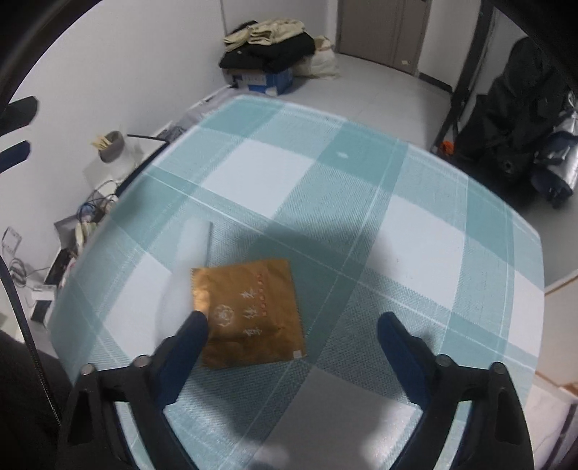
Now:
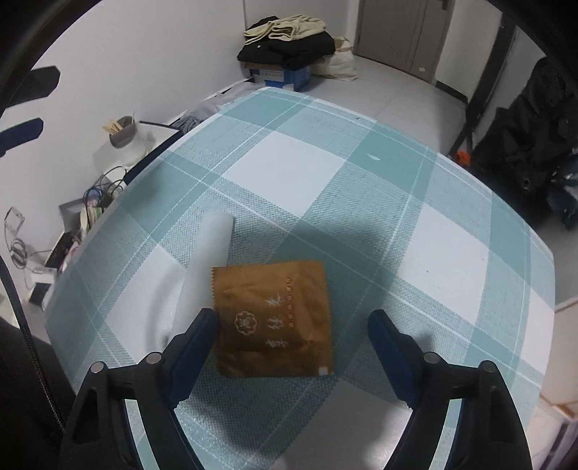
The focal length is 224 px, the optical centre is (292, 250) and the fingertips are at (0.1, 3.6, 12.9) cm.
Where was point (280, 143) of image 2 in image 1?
[253, 150]
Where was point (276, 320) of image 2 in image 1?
[251, 310]
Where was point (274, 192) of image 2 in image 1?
[247, 196]
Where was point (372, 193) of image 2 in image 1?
[341, 190]
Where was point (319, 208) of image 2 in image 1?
[288, 208]
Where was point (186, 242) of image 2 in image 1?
[171, 248]
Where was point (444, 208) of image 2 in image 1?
[416, 199]
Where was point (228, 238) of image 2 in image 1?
[206, 242]
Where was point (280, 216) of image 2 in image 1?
[252, 218]
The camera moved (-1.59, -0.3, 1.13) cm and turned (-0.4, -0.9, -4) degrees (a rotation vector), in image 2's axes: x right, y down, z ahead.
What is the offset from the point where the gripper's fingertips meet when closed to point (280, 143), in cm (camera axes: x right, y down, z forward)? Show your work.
Same point in image 1: (253, 150)
Lens distortion: too large to triangulate
Depth by eye ≈ 17.4 cm
Right of the camera ≈ -1.0 cm
Down from the camera ≈ -9.0 cm
From the fingertips = (right, down, depth) − fingertips = (-1.0, -9.0, 17.4) − (0.1, 3.6, 12.9) = (-1.1, -12.6, 4.5) cm
If I closed now, would that point be between the fingertips? no
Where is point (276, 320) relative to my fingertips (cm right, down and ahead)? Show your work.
Same point in image 1: (251, 310)
Lens distortion: too large to triangulate
Depth by eye ≈ 10.5 cm
Right of the camera = (x − centre x) × depth ÷ focal length = (276 − 292) × 10.5 ÷ 224 = -0.8 cm
Down from the camera = (y − centre y) × depth ÷ focal length = (320 − 250) × 10.5 ÷ 224 = 3.3 cm
From the fingertips = (right, down, depth) − fingertips = (-0.8, 3.3, 10.5) − (0.1, 3.6, 12.9) = (-0.9, -0.3, -2.4) cm
If I closed now, would that point be between the fingertips? yes
